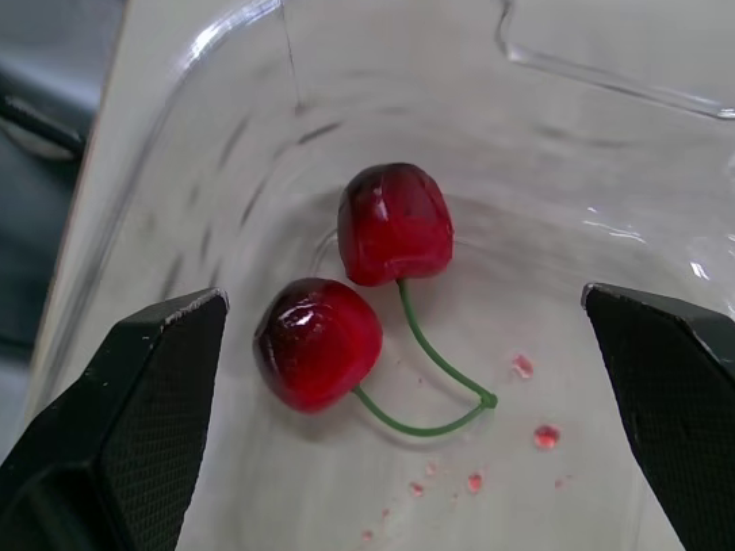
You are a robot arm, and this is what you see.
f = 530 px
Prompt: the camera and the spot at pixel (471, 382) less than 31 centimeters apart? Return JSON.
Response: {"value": true}

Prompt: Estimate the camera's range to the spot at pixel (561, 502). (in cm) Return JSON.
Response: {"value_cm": 14.1}

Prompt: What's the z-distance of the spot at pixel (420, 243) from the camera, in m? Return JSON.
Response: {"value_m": 0.122}

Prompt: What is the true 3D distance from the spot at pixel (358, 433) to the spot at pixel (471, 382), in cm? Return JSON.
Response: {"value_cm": 3.3}

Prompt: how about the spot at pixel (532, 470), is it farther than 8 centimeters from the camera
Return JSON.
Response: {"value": true}

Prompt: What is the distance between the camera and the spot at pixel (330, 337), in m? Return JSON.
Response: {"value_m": 0.121}

